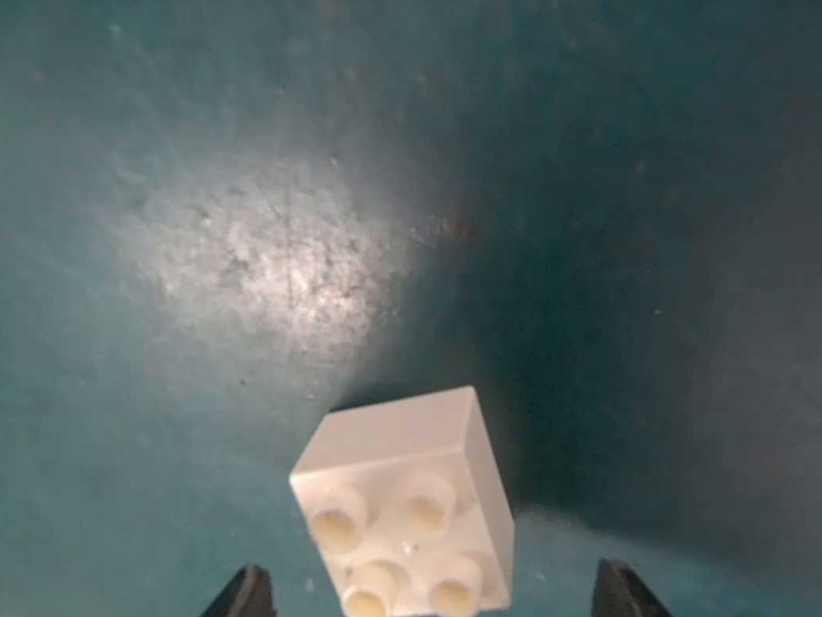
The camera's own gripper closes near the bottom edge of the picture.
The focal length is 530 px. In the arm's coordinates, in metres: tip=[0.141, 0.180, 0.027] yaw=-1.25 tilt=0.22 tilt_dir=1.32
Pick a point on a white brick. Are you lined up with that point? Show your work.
White brick: at (408, 503)
Going straight down, the gripper lands at: (415, 602)
Gap right in the picture ≈ -0.001 m
Gap up in the picture ≈ 0.020 m
Picture right, in the arm's axes = (cos(yaw), sin(yaw)) = (cos(-1.25), sin(-1.25)) = (0.315, -0.949)
Picture up, in the arm's axes = (-sin(yaw), cos(yaw)) = (0.949, 0.315)
Move = gap right · picture right + gap up · picture up = -0.001 · (0.315, -0.949) + 0.020 · (0.949, 0.315) = (0.019, 0.007) m
New position = tip + move = (0.141, 0.180) + (0.019, 0.007) = (0.160, 0.187) m
Length of the move = √(0.019² + 0.007²) = 0.02025 m
Lined up (within 0.02 m)? 0.02025 ≥ 0.02, so no
